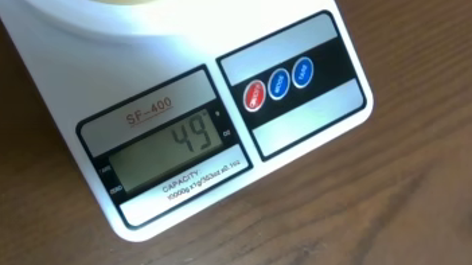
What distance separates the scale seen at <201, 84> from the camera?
207 mm
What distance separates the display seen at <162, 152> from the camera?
204 mm
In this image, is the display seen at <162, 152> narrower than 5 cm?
Yes
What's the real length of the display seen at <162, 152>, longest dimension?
50 mm
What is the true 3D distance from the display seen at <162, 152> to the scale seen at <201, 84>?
37 mm
